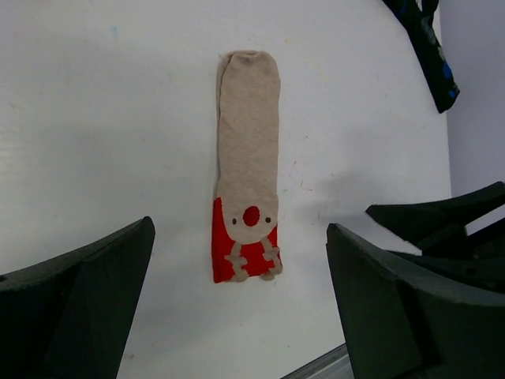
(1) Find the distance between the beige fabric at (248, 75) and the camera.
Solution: That's 32.5 centimetres.
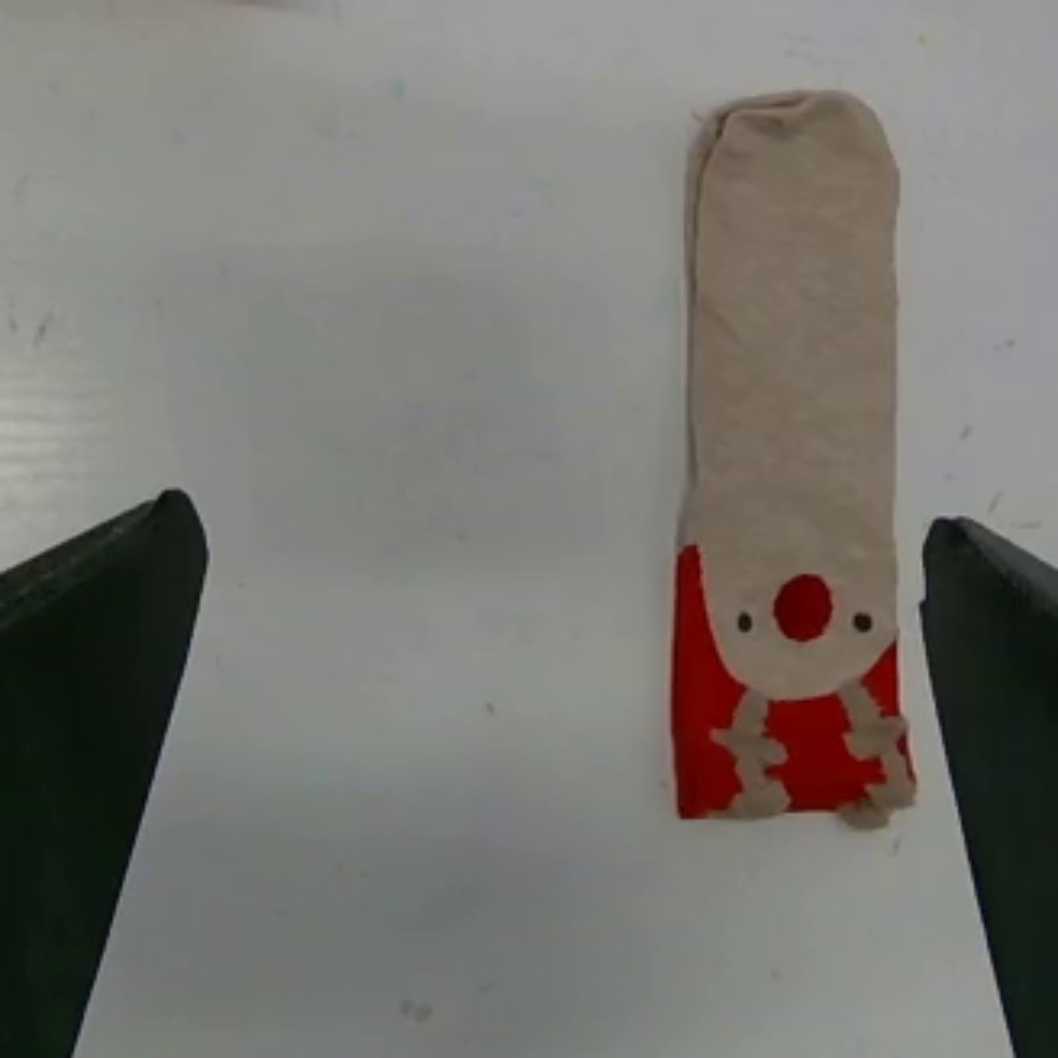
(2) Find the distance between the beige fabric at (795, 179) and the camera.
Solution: That's 43.1 centimetres.
